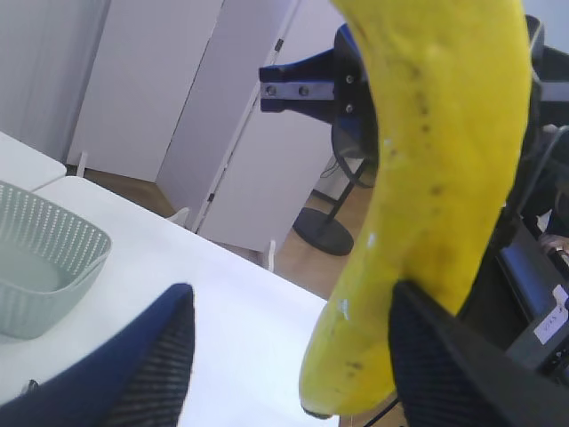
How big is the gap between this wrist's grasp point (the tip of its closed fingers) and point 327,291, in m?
2.043

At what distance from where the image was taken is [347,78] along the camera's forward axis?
0.787 ft

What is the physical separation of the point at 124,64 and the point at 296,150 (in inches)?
30.95

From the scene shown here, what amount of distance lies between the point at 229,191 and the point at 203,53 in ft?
1.959

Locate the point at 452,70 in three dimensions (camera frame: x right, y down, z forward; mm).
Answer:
(38, -29, 100)

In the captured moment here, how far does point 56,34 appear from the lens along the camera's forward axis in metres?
1.510

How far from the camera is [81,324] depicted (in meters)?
0.570

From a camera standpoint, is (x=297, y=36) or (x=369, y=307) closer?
(x=369, y=307)

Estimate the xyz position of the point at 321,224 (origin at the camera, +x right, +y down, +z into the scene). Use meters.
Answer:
(0.213, 0.153, 2.582)

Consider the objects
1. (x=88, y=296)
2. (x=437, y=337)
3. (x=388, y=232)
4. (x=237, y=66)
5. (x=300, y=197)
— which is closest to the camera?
(x=437, y=337)

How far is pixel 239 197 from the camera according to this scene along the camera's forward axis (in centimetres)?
188.6

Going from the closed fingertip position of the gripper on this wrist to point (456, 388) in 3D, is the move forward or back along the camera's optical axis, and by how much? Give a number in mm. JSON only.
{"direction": "back", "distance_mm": 40}

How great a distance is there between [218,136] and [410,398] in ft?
5.773

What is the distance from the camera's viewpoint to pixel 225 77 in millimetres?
1782

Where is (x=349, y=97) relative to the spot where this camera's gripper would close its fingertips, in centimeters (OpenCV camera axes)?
(3.4, -8.8, 12.4)

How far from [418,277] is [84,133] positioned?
2.028 m

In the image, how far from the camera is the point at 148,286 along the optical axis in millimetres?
675

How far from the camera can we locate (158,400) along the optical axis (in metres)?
0.091

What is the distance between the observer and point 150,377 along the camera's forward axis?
0.086 m

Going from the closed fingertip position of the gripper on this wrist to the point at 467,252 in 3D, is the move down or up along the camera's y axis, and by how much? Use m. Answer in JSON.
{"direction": "up", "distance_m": 0.018}

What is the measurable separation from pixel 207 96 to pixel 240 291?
128.5 centimetres

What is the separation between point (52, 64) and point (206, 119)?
23.32 inches

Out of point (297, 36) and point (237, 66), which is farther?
point (237, 66)

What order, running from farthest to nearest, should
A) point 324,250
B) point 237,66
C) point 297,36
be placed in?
point 324,250, point 237,66, point 297,36

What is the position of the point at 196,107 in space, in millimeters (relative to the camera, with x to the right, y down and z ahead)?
(-388, -401, 1920)

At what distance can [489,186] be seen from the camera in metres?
0.107

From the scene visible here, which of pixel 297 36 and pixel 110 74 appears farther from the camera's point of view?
pixel 110 74
